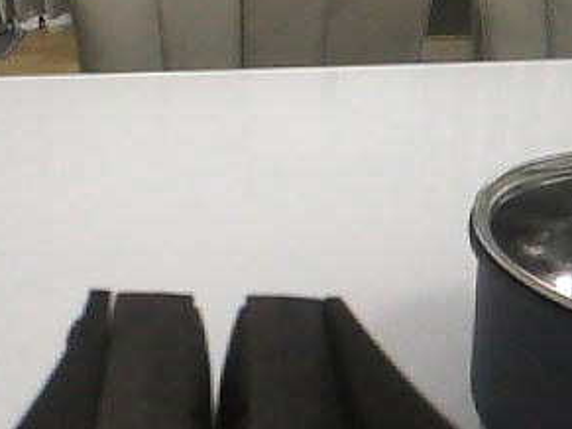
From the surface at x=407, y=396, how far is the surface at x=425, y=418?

roughly 0.4 cm

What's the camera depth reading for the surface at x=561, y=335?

roughly 36.1 cm

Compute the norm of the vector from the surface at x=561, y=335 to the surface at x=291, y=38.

roughly 103.9 cm

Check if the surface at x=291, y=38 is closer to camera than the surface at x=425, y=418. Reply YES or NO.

NO

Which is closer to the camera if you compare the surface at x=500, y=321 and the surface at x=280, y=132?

the surface at x=500, y=321

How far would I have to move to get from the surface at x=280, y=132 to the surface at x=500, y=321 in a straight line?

roughly 38.6 cm

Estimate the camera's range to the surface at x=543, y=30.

roughly 132.4 cm

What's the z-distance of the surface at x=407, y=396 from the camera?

roughly 9.8 cm

